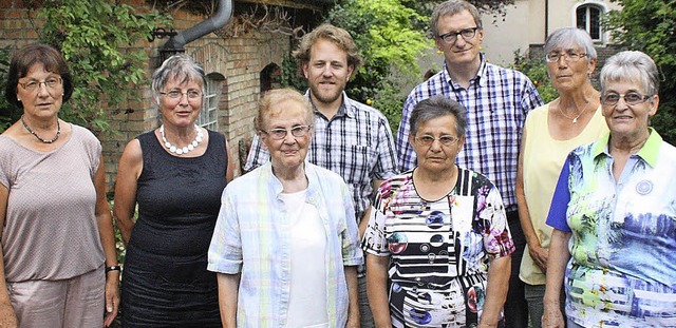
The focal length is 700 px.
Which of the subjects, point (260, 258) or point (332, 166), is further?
point (332, 166)

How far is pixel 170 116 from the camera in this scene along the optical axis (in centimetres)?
328

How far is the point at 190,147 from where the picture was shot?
3.37m

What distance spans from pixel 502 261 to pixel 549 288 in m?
0.35

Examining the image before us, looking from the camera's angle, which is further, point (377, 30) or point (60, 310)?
point (377, 30)

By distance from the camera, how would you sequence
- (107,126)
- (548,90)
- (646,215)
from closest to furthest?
(646,215)
(107,126)
(548,90)

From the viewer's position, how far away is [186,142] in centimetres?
338

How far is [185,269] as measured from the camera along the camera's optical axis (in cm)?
326

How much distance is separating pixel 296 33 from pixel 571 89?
7.22 m

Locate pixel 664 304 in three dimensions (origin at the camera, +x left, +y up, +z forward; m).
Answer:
(-1.26, -0.54, 2.70)

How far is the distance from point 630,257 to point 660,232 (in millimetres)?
150

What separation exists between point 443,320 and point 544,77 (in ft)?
38.5

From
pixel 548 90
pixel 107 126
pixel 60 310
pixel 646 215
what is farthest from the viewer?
pixel 548 90

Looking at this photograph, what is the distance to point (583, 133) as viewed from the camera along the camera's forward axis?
332cm

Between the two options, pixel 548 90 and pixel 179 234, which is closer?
pixel 179 234

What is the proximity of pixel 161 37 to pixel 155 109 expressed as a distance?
0.69 m

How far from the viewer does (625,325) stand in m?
2.76

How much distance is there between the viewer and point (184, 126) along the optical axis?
330cm

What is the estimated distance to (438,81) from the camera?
374 centimetres

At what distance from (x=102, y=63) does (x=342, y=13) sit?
6.64m

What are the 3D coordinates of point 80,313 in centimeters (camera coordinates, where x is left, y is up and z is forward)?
(119, -69, 324)

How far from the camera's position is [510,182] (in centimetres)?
360

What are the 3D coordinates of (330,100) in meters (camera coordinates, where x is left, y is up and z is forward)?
(0.04, 0.31, 3.43)
